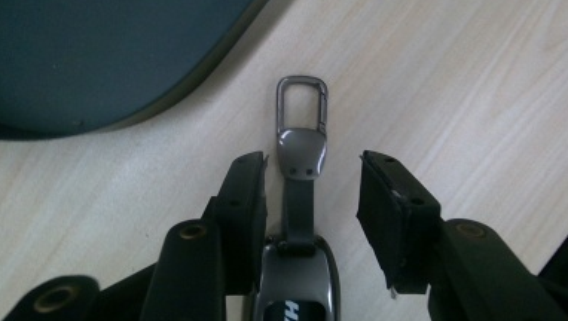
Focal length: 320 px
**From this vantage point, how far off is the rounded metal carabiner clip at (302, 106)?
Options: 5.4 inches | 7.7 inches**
5.4 inches

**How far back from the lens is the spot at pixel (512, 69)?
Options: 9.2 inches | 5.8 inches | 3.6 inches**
5.8 inches

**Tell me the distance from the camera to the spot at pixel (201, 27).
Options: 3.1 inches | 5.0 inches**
5.0 inches

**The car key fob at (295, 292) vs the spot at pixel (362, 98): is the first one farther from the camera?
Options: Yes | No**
No

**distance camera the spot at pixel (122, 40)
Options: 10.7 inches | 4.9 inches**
4.9 inches

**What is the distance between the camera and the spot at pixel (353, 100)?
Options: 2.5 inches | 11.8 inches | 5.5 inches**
5.5 inches

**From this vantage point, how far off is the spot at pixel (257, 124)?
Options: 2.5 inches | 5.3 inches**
5.3 inches

